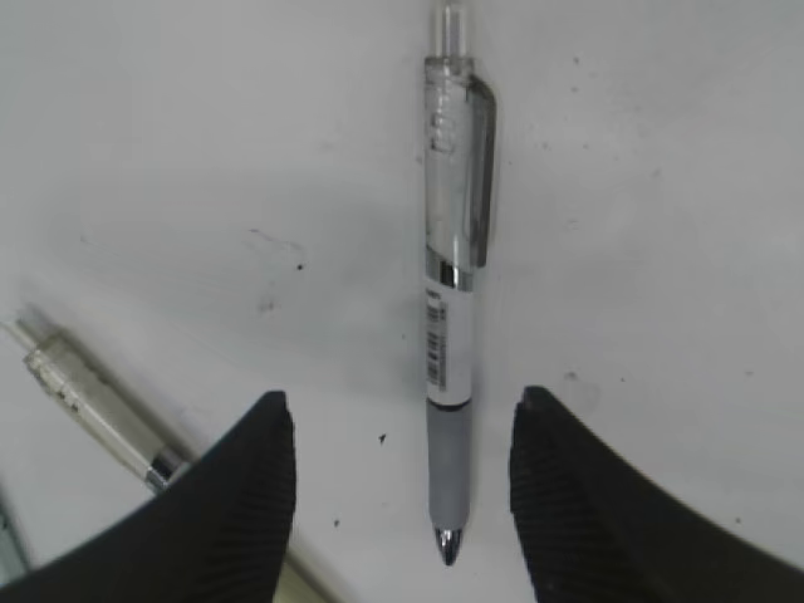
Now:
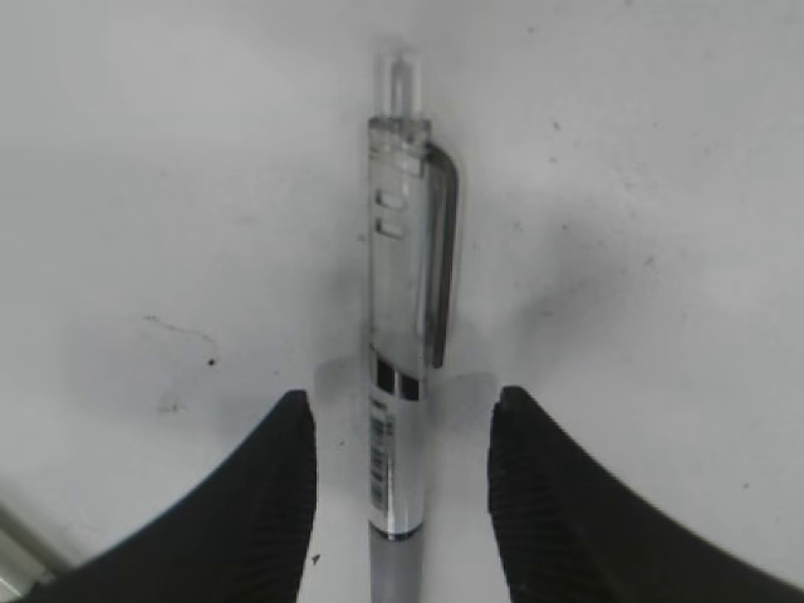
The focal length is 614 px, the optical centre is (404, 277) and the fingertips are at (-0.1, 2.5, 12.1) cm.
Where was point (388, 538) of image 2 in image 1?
[443, 410]
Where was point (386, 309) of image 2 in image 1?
[439, 214]
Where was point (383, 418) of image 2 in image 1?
[437, 306]
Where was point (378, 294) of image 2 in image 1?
[432, 202]
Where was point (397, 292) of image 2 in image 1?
[448, 199]
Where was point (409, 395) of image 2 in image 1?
[459, 286]
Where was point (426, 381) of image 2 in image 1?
[472, 275]
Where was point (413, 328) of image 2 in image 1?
[462, 229]
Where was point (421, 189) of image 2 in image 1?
[466, 113]
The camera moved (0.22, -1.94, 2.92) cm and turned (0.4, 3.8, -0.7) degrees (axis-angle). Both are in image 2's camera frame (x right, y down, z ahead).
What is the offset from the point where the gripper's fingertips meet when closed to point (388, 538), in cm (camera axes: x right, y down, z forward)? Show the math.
Match in image 1: (443, 410)
Lens distortion: small
With the camera's turn undone = (443, 410) rotated by (-0.4, -3.8, 0.7) degrees = (401, 414)
Shift in y = 414 − 538 = -124 px
Pixels from centre = 414 − 277 = 137 px
Depth = (focal length × move down − pixels from centre × move ahead) ÷ shift = (614 × (-1.94) − 137 × 2.92) ÷ (-124) = (-1191.16 − 400.04) ÷ (-124) = -1591.2 ÷ (-124) = 12.8 cm
Right of the camera = (x − centre x) × depth ÷ focal length = (388 − 404) × 12.8 ÷ 614 = -0.3 cm
Down from the camera = (y − centre y) × depth ÷ focal length = (538 − 277) × 12.8 ÷ 614 = 5.4 cm
From the fingertips = (right, down, depth) − fingertips = (-0.3, 5.4, 12.8) − (-0.1, 2.5, 12.1) = (-0.2, 2.9, 0.7) cm
Is that point where the fingertips would close? no
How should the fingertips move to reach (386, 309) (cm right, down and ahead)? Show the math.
Match in image 1: (439, 214)
Lens distortion: small
With the camera's turn undone = (439, 214) rotated by (-0.4, -3.8, 0.7) degrees = (399, 219)
Shift in y = 219 − 309 = -90 px
Pixels from centre = 219 − 277 = -58 px
Depth = (focal length × move down − pixels from centre × move ahead) ÷ shift = (614 × (-1.94) − (-58) × 2.92) ÷ (-90) = (-1191.16 − (-169.36)) ÷ (-90) = -1021.8 ÷ (-90) = 11.4 cm
Right of the camera = (x − centre x) × depth ÷ focal length = (386 − 404) × 11.4 ÷ 614 = -0.3 cm
Down from the camera = (y − centre y) × depth ÷ focal length = (309 − 277) × 11.4 ÷ 614 = 0.6 cm
From the fingertips = (right, down, depth) − fingertips = (-0.3, 0.6, 11.4) − (-0.1, 2.5, 12.1) = (-0.2, -1.9, -0.7) cm
Is that point where the fingertips would close? no
